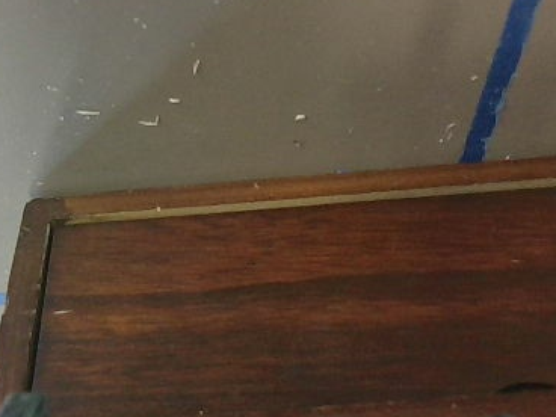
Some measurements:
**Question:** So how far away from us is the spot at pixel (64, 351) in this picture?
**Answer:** Around 23.8 centimetres.

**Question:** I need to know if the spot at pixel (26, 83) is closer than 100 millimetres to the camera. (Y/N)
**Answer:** N.

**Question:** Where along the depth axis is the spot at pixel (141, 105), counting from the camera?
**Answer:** Around 25.5 centimetres.

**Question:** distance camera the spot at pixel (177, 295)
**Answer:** Around 25.5 centimetres.

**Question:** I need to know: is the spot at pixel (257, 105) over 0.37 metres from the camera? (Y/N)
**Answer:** N.

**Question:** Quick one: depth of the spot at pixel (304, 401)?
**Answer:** Around 22.9 centimetres.

